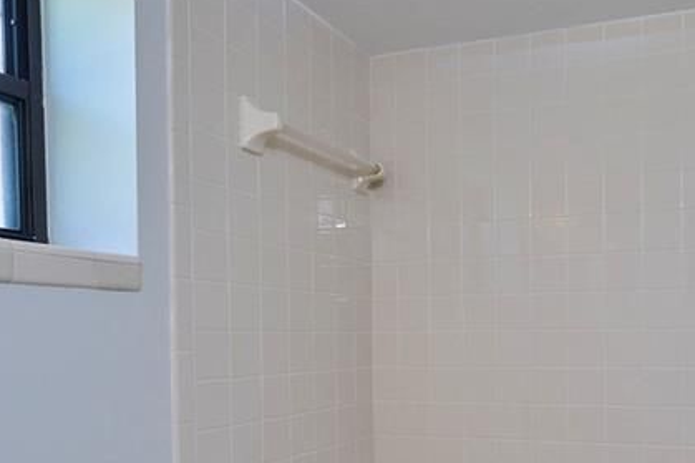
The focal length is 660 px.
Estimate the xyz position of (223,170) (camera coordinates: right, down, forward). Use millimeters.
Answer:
(-261, -126, 1694)

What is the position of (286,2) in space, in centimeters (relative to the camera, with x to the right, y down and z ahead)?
(-13, -59, 197)

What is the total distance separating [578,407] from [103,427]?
1.24 metres

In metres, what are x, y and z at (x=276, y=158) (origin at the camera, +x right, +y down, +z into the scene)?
(-0.16, -0.17, 1.86)

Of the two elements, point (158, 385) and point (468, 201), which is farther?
point (468, 201)

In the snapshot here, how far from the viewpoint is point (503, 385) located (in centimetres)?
196

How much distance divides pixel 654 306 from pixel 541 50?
33.8 inches

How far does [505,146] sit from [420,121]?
31 centimetres

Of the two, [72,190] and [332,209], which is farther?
[332,209]

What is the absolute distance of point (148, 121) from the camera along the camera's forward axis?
154 centimetres

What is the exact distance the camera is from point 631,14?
189cm

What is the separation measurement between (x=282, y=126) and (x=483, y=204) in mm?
675

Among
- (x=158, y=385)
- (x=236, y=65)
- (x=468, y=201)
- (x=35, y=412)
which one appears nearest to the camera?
(x=35, y=412)

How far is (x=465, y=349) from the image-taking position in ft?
6.71

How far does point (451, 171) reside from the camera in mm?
2147

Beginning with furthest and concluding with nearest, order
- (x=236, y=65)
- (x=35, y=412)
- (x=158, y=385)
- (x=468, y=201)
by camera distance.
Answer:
(x=468, y=201) > (x=236, y=65) > (x=158, y=385) > (x=35, y=412)

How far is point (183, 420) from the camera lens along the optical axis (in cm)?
151

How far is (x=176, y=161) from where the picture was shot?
1.58 meters

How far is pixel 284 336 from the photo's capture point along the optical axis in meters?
1.82

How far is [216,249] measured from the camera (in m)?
1.65

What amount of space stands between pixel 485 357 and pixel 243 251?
2.63 feet

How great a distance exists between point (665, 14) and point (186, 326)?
1549mm

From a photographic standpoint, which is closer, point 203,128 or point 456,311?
point 203,128
